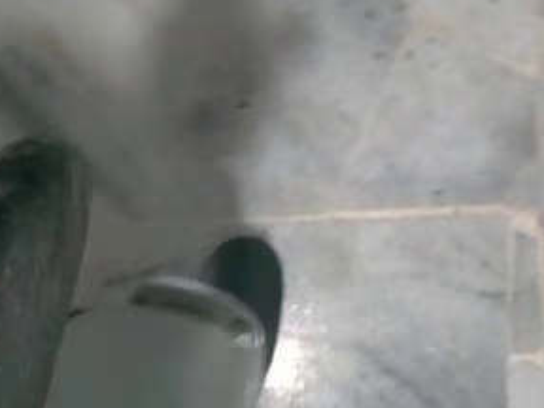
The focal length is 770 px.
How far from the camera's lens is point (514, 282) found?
25.10 inches

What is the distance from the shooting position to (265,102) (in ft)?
2.096

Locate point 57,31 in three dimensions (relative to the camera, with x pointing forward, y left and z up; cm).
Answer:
(63.9, 18.2, 14.7)

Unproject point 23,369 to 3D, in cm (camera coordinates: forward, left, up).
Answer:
(7.9, 2.5, -1.6)

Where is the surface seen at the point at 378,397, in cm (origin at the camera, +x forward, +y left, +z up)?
(63.2, -8.5, -15.3)

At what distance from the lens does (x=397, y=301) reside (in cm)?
63.5

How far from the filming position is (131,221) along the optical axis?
634 millimetres

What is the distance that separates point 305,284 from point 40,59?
0.290 meters

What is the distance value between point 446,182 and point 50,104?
337 mm

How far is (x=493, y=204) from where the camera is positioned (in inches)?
25.19

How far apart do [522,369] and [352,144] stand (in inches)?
8.95

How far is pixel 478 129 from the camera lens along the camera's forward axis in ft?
2.108

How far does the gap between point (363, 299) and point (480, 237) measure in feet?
0.360

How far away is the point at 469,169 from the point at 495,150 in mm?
28

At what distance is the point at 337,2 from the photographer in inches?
25.33

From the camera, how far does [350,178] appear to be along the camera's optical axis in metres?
0.638

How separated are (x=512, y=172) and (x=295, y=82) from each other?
19.7 cm

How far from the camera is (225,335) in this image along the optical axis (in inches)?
9.93
